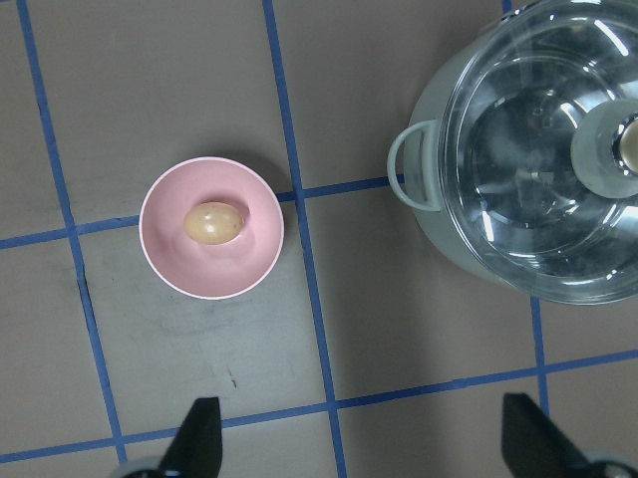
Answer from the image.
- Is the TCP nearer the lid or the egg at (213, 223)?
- Of the lid and the egg at (213, 223), the one closer to the gripper's fingertips is the egg.
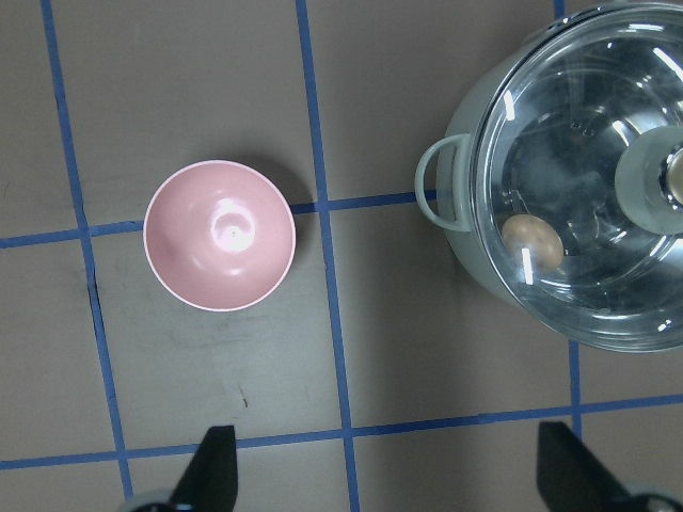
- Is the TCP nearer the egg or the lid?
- Of the egg and the lid, the one closer to the gripper's fingertips is the egg.
